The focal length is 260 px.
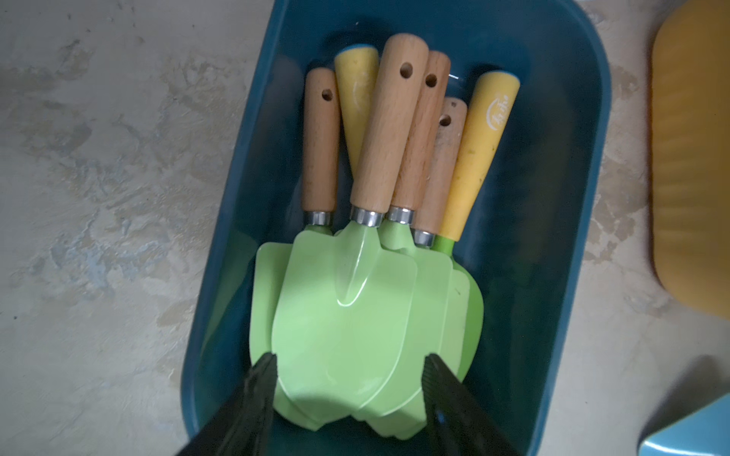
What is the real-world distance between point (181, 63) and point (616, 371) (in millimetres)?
371

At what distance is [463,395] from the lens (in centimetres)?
7.2

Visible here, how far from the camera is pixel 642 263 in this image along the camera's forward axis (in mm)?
198

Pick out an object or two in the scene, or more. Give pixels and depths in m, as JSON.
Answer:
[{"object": "dark blue bin", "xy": [553, 159], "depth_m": 0.142}]

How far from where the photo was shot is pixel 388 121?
126mm

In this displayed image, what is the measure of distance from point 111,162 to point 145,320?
0.094 metres

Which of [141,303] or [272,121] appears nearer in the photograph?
[272,121]

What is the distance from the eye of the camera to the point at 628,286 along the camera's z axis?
0.644 ft

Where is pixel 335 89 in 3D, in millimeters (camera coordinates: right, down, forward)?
(-11, -72, 148)

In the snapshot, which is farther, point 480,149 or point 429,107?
point 480,149

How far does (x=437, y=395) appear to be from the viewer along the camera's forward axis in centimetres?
8.1

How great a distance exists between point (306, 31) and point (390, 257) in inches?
4.76

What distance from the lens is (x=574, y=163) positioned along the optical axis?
0.129 meters

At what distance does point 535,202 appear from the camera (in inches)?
5.81

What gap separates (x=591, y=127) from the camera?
123 mm

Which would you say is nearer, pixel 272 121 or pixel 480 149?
pixel 272 121

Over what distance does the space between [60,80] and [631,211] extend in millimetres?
403

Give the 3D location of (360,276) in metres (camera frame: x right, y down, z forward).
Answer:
(0.003, 0.028, 0.138)
